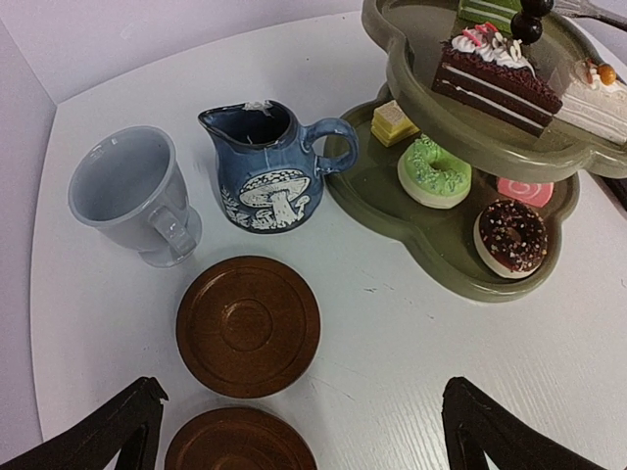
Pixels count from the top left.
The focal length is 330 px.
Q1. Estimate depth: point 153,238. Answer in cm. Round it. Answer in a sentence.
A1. In camera coordinates, point 153,238 has a depth of 21 cm.

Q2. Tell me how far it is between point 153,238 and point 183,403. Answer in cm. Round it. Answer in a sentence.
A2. Taking depth into account, point 153,238 and point 183,403 are 13 cm apart.

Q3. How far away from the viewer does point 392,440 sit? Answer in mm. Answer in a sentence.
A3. The camera is separated from point 392,440 by 198 mm.

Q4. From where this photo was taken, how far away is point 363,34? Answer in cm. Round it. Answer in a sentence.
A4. Seen from the camera, point 363,34 lies at a depth of 43 cm.

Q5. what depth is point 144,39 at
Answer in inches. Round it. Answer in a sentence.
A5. Along the camera's viewing axis, point 144,39 is 16 in out.

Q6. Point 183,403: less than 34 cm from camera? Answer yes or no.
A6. Yes.

